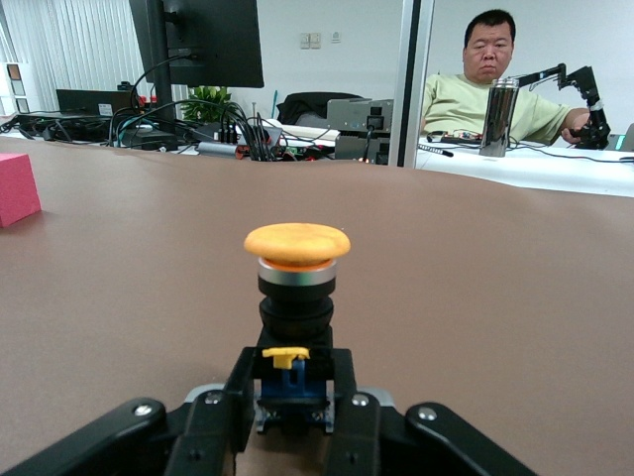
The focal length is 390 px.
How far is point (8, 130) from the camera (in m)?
1.060
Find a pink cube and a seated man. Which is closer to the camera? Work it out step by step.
Pink cube: pixel (18, 192), depth ≈ 36.9 cm
Seated man: pixel (454, 103), depth ≈ 141.7 cm
Comparison: 36.9 < 141.7
Closer to the camera: pink cube
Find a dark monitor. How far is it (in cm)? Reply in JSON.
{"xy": [216, 32], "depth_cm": 89.8}
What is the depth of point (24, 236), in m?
0.336
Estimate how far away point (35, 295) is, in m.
0.244
